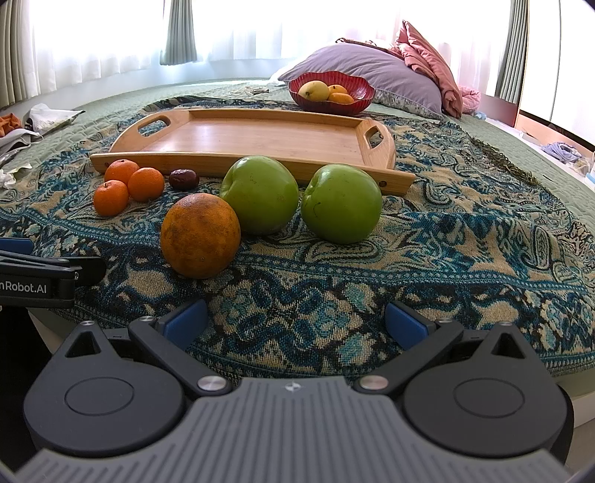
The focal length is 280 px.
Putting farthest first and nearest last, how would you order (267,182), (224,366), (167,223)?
(267,182)
(167,223)
(224,366)

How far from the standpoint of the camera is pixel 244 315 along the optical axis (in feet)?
0.469

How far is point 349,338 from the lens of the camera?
0.133 metres

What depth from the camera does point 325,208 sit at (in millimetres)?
179

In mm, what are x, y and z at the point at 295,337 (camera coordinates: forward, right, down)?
(134, 0, 50)

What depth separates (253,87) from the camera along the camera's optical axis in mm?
1043

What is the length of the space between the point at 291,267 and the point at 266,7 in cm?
187.0

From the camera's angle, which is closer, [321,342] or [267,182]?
[321,342]

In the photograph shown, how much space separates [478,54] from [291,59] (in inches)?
47.67

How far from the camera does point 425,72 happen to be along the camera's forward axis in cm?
85.2

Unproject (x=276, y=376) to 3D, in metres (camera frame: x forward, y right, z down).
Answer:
(0.118, -0.009, 0.065)

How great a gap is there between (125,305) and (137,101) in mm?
1083

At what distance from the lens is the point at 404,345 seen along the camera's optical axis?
0.103 metres

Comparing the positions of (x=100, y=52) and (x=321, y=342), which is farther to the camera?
(x=100, y=52)

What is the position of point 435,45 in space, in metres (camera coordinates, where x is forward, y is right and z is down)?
(1.250, 0.871, -1.196)

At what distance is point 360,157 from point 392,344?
24.8 cm

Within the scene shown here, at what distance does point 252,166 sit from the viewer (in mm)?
180

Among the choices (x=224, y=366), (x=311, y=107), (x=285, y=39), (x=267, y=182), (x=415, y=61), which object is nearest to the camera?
(x=224, y=366)

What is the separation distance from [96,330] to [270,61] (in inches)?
73.70

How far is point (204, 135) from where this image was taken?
1.228ft

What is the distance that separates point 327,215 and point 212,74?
6.335ft

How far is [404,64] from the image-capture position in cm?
88.7
